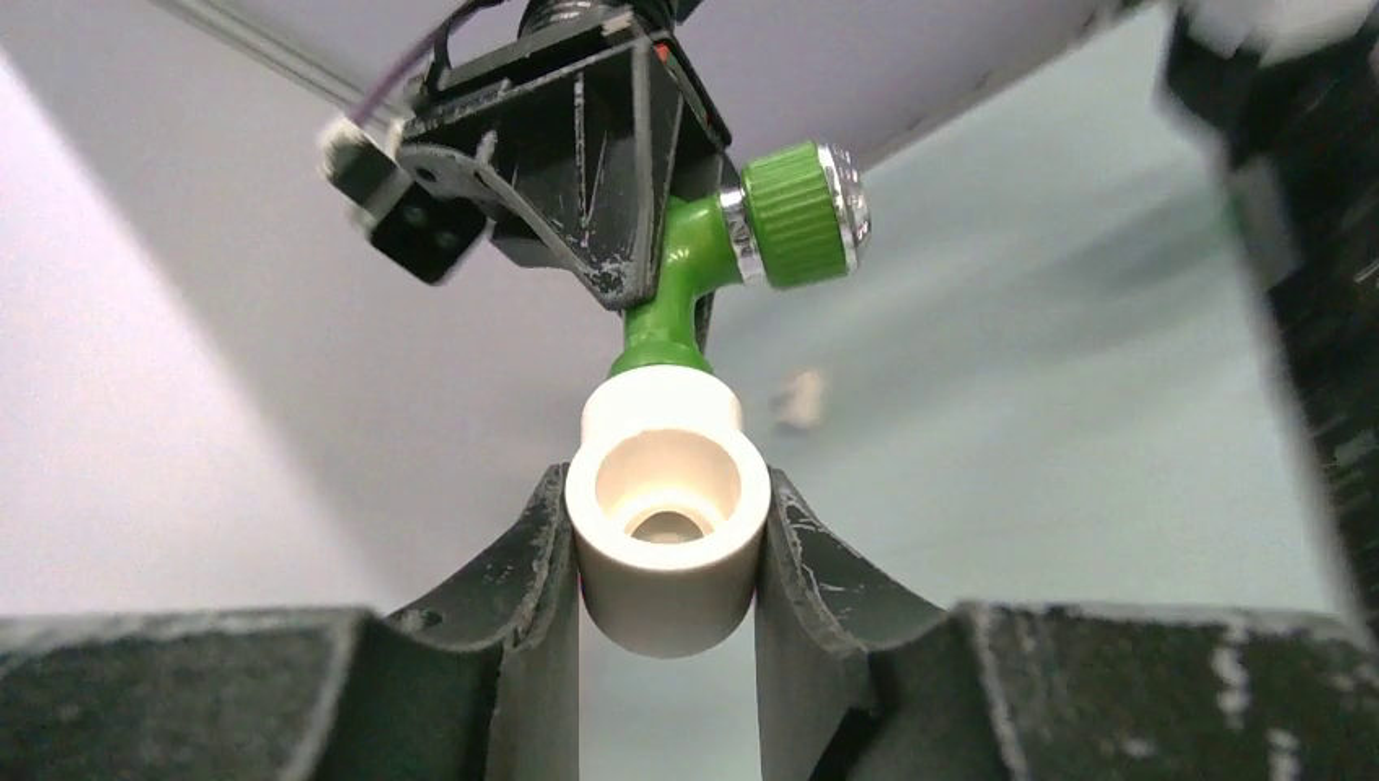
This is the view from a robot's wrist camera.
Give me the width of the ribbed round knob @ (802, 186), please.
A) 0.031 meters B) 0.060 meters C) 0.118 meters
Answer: A) 0.031 meters
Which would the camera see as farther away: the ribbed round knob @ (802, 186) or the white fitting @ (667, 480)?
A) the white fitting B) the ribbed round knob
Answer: B) the ribbed round knob
